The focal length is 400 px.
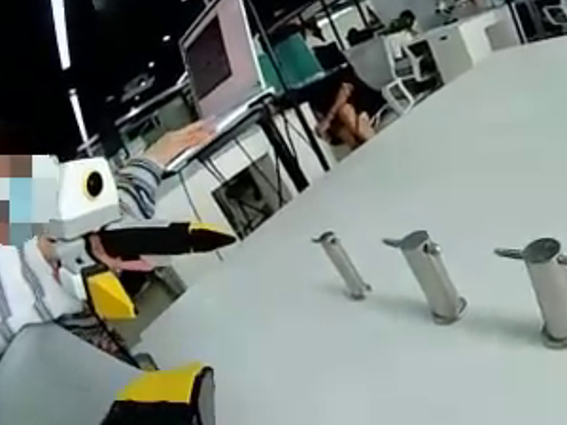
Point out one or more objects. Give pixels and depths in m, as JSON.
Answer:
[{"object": "monitor", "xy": [223, 48], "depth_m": 0.803}]

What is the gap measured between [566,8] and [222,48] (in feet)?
14.44

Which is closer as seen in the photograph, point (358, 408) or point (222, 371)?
point (358, 408)

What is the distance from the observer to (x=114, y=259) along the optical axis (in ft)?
1.22

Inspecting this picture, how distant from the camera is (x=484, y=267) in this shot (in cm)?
26.7

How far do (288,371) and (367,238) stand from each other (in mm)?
175

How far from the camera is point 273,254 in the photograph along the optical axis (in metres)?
0.53

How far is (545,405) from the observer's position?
0.15 m

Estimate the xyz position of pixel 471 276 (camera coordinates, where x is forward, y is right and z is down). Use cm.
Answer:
(26.7, 13.5, 4.9)

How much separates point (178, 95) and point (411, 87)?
343.4 centimetres

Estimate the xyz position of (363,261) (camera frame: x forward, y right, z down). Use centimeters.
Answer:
(37.9, 7.7, 4.7)

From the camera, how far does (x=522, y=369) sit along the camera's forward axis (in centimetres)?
17.6

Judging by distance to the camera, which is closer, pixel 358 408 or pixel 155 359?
pixel 358 408

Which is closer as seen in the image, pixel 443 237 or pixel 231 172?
pixel 443 237

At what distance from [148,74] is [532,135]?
18.740ft

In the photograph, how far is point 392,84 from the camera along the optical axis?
99.41 inches

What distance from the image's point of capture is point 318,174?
2.30 meters

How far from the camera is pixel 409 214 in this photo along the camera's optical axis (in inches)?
16.18
